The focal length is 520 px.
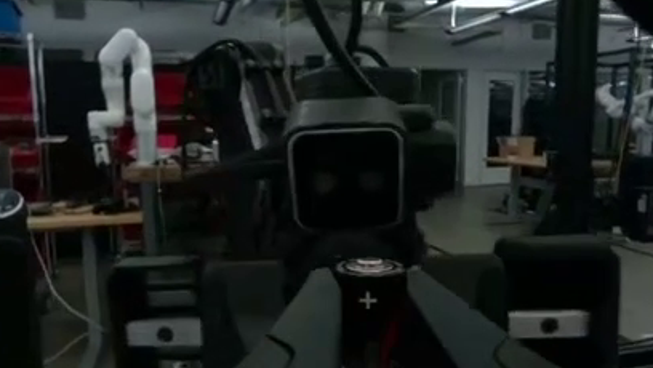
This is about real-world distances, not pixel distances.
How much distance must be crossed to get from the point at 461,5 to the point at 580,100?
5.473m

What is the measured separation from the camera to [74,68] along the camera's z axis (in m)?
3.425

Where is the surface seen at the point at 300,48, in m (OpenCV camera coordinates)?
(-0.275, -1.387, 5.390)

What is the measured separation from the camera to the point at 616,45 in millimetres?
5219

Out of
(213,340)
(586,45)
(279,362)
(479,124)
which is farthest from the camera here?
(479,124)

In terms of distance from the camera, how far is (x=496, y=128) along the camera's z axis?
5.787 m

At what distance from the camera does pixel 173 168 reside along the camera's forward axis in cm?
240.8

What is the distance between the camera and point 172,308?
0.651 feet

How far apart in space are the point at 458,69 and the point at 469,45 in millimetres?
282

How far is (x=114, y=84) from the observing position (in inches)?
94.14

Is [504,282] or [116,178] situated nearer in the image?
[504,282]

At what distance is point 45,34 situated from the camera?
15.862 feet

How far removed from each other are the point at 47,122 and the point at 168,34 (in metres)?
2.121

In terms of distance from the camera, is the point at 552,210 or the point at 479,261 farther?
the point at 552,210

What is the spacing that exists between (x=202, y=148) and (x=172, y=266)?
2.495 m

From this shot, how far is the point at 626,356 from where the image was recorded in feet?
2.230

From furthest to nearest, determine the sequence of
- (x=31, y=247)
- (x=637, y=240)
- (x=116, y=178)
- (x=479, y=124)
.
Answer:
(x=479, y=124) > (x=637, y=240) > (x=116, y=178) > (x=31, y=247)

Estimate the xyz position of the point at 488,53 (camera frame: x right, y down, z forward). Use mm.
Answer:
(1767, -1418, 5728)

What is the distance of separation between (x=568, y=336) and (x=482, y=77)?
5916 millimetres

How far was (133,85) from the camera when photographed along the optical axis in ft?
7.687

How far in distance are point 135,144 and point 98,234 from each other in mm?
803

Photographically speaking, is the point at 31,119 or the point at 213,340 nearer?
the point at 213,340

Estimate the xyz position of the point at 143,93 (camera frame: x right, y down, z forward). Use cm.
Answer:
(-82.3, -40.4, 232.5)
